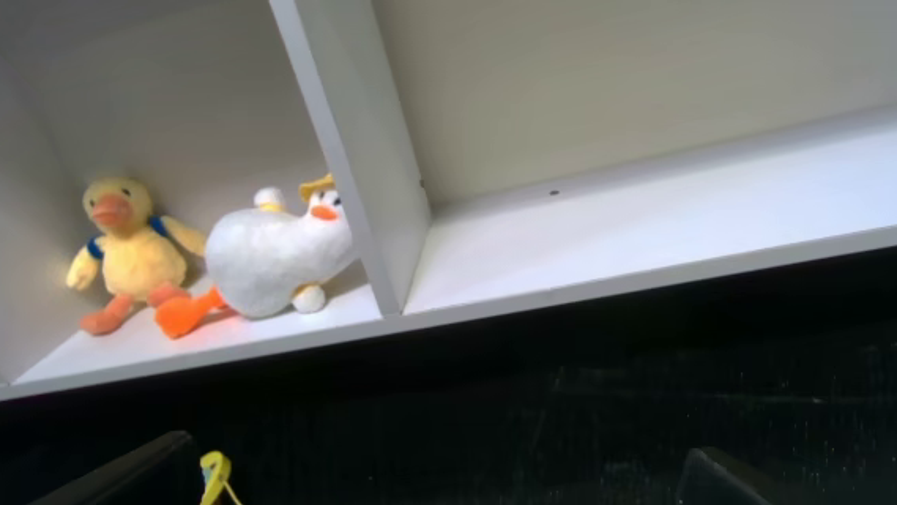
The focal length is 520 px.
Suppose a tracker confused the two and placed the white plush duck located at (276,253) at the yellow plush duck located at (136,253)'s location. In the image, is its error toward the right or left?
left
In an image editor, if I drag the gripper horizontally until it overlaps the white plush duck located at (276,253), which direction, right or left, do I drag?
left
